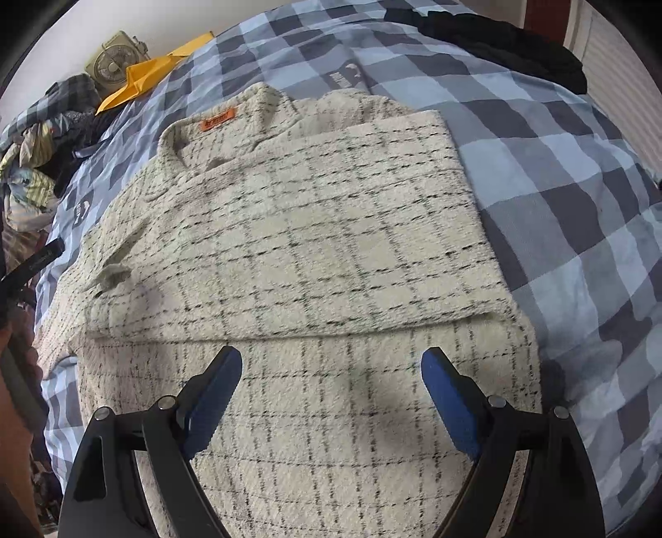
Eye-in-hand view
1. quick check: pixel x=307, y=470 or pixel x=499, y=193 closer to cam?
pixel x=307, y=470
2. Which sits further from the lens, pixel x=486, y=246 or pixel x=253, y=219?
pixel x=253, y=219
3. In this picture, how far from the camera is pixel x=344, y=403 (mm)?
161 mm
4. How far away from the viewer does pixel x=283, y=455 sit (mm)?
156 mm
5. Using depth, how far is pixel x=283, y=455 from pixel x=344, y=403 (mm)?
64 mm
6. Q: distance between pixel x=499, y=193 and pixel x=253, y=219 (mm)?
219 mm
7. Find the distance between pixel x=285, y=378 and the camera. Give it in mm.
174 mm
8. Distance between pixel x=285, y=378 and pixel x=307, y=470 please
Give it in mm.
74 mm
